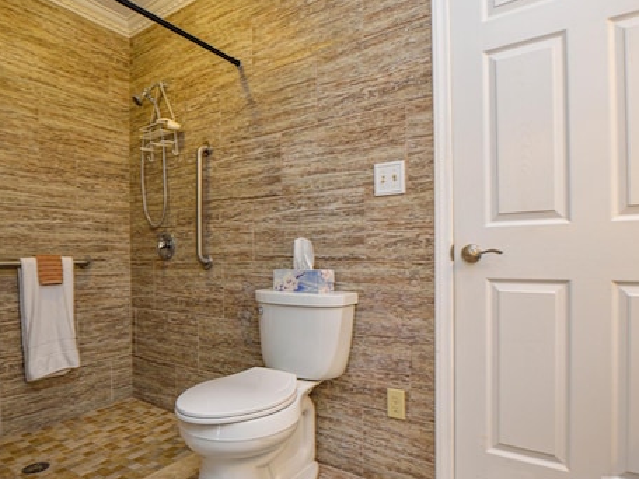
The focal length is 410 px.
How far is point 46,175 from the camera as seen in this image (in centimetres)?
216

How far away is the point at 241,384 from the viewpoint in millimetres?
1414

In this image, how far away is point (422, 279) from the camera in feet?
4.95

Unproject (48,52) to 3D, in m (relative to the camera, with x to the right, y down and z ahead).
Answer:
(-1.45, -0.99, 2.18)

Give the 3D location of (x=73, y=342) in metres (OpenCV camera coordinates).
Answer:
(-1.33, 0.56, 2.13)

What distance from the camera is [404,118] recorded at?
1570 millimetres

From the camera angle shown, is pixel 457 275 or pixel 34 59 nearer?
pixel 457 275

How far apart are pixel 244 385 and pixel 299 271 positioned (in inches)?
19.1

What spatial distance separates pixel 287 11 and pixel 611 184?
1.43 meters

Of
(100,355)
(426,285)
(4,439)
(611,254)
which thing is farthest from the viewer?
(100,355)

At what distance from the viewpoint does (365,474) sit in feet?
5.25

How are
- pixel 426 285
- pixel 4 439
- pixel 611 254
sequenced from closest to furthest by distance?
1. pixel 611 254
2. pixel 426 285
3. pixel 4 439

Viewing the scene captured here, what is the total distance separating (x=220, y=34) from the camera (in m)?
2.12

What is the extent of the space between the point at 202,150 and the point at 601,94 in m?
1.65

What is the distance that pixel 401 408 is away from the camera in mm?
1528

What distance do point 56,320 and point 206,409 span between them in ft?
4.52

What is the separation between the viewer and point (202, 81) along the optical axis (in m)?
2.18

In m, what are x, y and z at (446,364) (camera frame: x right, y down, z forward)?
(0.44, 0.44, 1.45)

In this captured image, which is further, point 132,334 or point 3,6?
point 132,334

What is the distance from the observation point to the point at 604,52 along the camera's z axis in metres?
1.27

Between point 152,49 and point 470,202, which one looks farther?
point 152,49

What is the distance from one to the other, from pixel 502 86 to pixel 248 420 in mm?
1328

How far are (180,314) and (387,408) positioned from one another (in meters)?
1.26
